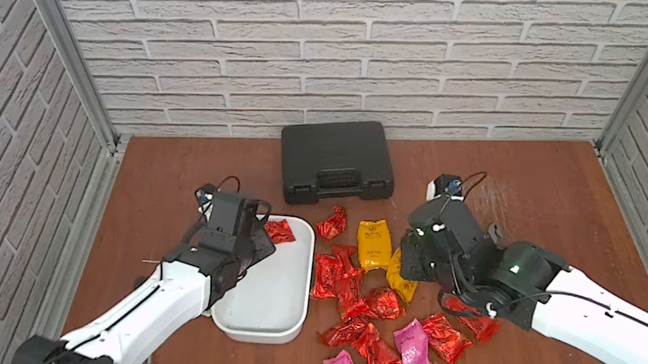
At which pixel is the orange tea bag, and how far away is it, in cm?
(371, 235), 102.6 cm
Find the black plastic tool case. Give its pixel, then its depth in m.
(320, 159), 1.177 m
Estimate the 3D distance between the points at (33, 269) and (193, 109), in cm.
47.5
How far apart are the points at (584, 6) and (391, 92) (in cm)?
41.1
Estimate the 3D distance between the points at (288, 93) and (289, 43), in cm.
12.7
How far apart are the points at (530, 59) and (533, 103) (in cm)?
12.2
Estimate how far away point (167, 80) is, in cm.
114.3
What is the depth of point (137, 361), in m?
0.51
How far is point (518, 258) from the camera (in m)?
0.55
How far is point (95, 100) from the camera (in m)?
1.16
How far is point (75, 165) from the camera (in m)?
1.12
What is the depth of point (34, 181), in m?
0.96
